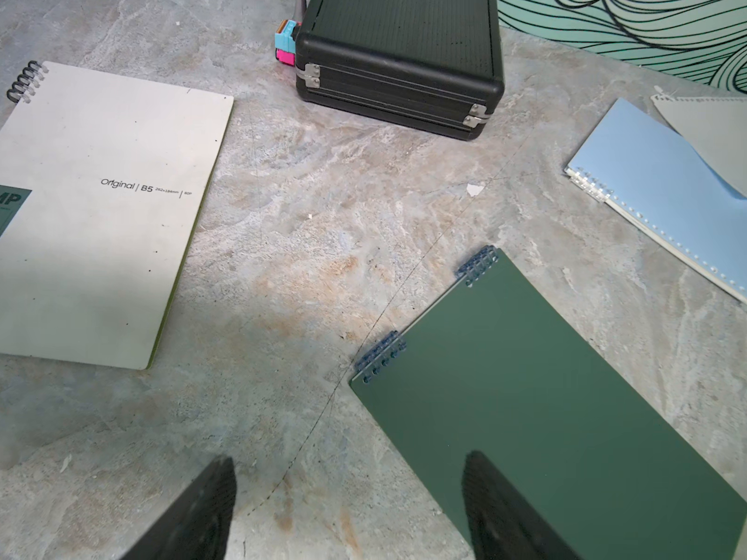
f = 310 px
Pulling the green cover seen at column 499, row 383 toward the side edge of the photo it's closest to: right or left?

right

Suppose the arm on whichever side of the frame is closer handles the beige notebook seen at column 47, row 251. Is that the right-side arm?

no

